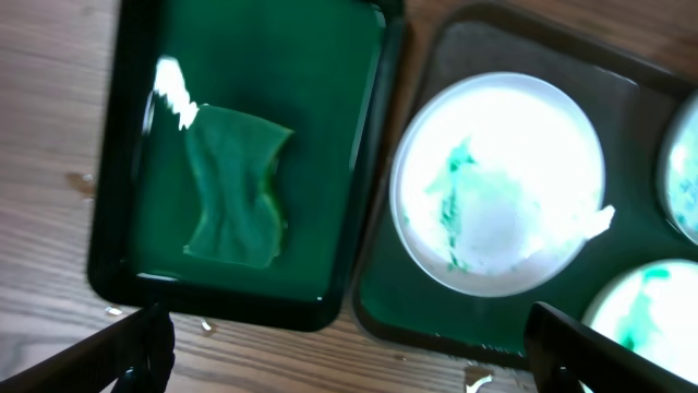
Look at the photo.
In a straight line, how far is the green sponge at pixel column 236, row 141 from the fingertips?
19.3 cm

